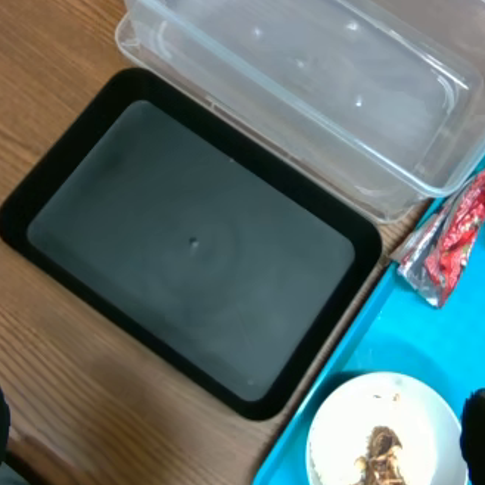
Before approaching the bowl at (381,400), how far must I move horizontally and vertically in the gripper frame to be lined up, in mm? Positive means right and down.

[116, 213]

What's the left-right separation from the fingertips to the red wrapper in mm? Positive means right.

163

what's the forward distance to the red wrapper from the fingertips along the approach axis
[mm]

284

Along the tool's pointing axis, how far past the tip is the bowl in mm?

218

